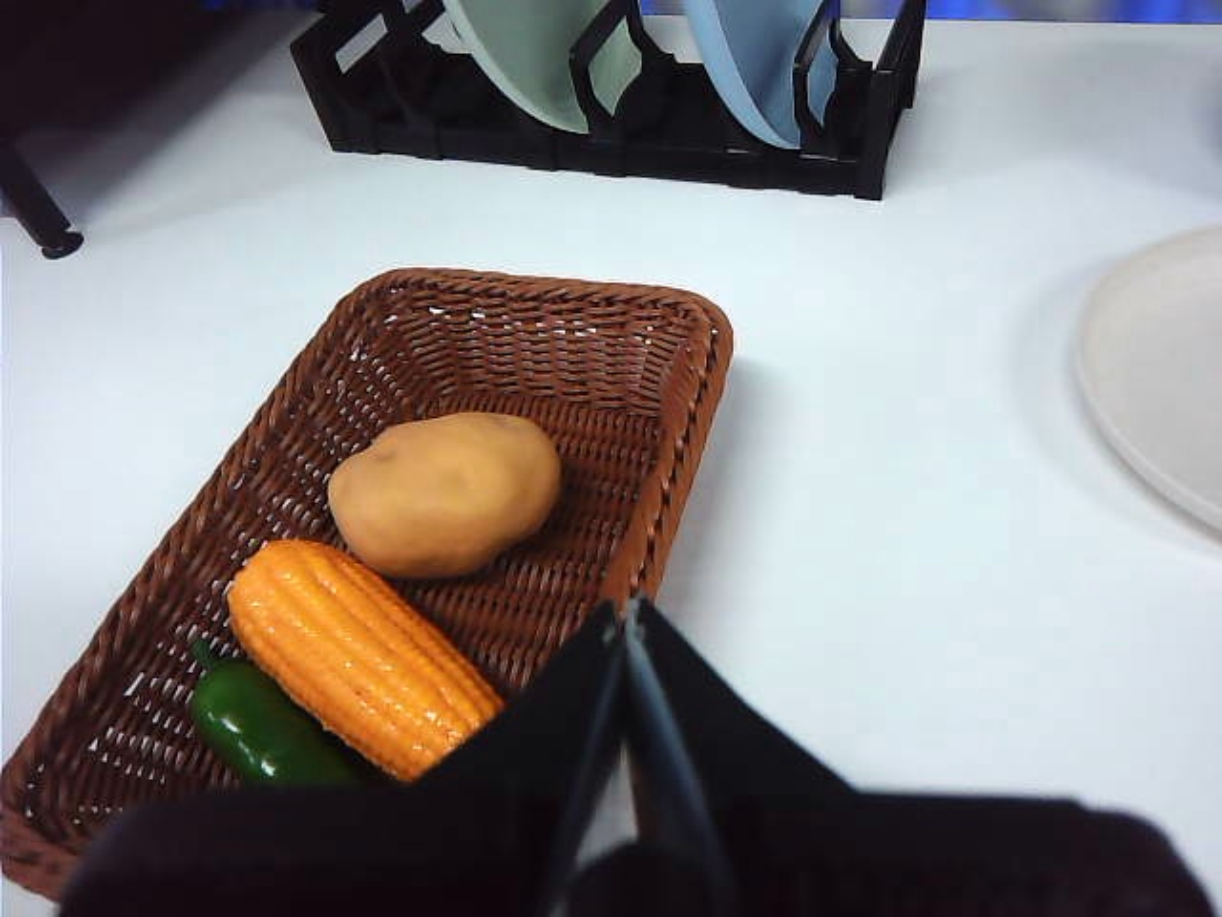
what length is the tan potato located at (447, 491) approximately 0.089 metres
